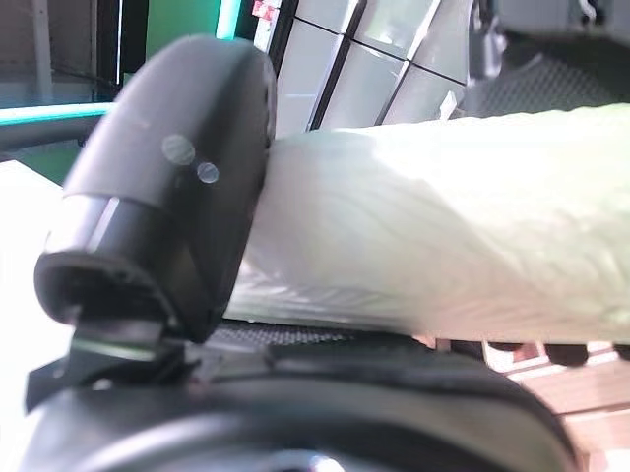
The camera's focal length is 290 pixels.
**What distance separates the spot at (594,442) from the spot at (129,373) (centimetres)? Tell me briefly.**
Looks like 50.4 centimetres.

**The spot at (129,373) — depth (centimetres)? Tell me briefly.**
Roughly 5.1 centimetres.

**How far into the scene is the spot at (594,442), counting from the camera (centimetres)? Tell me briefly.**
32.2 centimetres from the camera.

